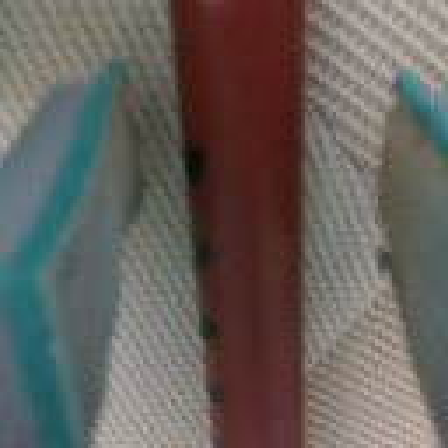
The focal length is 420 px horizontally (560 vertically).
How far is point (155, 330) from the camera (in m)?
0.12
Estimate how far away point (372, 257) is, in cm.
10.5
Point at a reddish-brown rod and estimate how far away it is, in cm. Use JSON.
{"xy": [243, 211], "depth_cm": 7.7}
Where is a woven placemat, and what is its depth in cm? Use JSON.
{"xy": [351, 264], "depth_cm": 10.6}
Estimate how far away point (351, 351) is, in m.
0.12
